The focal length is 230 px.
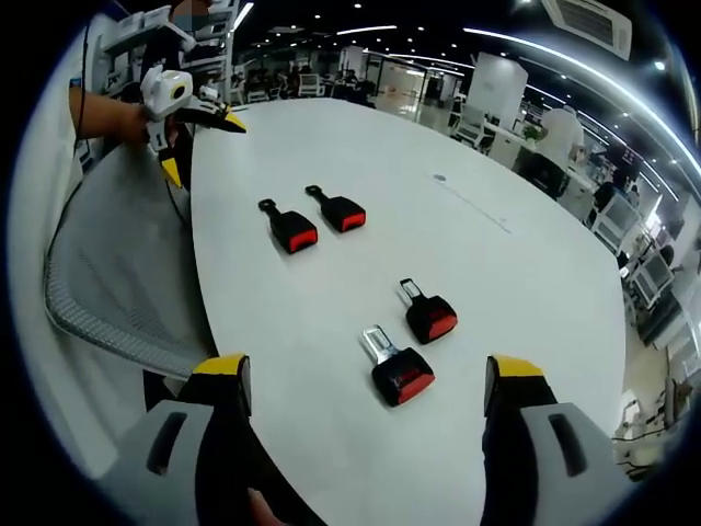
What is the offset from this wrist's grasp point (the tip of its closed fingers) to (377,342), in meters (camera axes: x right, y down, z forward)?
(0.018, 0.031, 0.130)

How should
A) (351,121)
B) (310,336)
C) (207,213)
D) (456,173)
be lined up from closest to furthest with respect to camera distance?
(310,336) < (207,213) < (456,173) < (351,121)

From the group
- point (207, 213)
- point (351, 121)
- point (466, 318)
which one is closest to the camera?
point (466, 318)

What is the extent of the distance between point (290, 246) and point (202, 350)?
187 mm

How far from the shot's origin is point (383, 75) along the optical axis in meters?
4.79

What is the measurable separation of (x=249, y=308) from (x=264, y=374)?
0.09 m

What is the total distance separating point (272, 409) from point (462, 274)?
33.4 cm

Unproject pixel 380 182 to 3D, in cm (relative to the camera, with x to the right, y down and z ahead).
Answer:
(5.7, -19.8, 55.6)

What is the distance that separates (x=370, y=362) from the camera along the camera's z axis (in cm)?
23.7

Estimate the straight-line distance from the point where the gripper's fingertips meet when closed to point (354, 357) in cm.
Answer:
12.1

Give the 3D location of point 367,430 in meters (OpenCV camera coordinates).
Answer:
(0.009, 0.163, 0.182)

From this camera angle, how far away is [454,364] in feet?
0.80

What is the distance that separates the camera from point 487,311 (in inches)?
12.08

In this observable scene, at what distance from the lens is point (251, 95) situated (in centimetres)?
376.9

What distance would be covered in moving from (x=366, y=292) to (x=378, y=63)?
692.4 cm

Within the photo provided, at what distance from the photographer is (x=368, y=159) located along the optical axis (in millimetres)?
666

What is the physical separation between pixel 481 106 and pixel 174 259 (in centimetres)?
585.8

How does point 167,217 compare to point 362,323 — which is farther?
point 167,217

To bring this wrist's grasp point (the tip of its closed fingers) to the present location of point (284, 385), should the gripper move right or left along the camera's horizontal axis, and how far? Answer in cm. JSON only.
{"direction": "left", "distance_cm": 7.9}

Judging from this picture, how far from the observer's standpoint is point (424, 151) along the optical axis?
84.1cm

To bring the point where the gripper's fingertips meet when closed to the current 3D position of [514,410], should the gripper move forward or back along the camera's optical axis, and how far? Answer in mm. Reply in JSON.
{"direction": "back", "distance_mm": 69}

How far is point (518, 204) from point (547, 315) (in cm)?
50.2

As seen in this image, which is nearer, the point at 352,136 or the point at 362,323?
the point at 362,323

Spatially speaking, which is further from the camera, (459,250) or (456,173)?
(456,173)

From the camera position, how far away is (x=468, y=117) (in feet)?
8.51

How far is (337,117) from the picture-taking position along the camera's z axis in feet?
3.64

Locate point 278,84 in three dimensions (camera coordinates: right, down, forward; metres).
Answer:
(-1.792, -4.002, 3.926)
